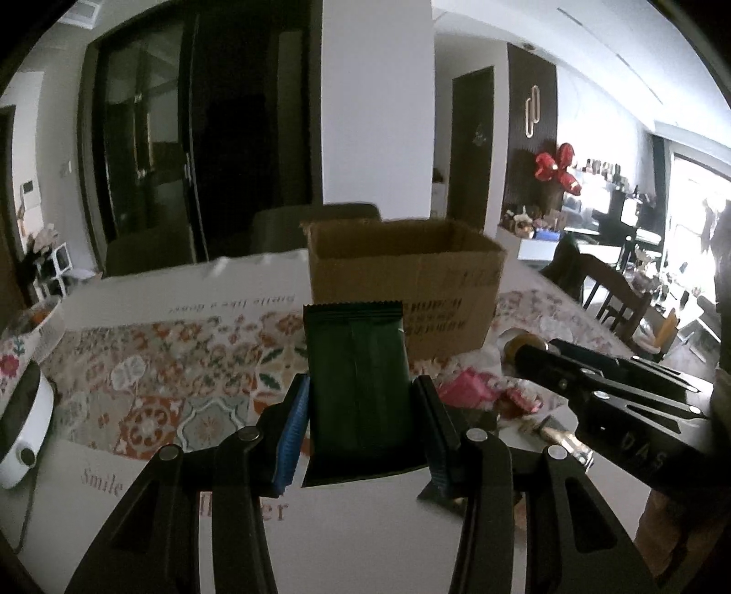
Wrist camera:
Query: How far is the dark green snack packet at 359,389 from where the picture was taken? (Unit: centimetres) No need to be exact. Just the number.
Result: 11
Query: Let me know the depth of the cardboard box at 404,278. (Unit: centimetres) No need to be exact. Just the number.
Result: 29
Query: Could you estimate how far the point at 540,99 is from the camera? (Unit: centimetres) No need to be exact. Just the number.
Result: 172
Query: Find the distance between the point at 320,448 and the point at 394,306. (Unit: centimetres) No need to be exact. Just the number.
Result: 8
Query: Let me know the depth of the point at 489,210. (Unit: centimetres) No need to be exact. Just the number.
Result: 258
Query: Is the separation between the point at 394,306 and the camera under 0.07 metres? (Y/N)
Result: N
